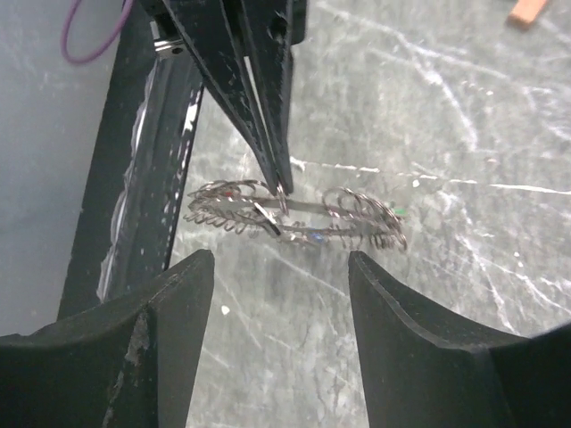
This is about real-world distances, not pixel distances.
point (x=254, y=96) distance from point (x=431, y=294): 30 centimeters
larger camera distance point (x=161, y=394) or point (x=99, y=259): Point (x=99, y=259)
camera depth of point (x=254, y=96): 17 centimeters
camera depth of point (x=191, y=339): 12 centimeters
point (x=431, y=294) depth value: 39 centimeters
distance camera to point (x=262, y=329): 41 centimeters
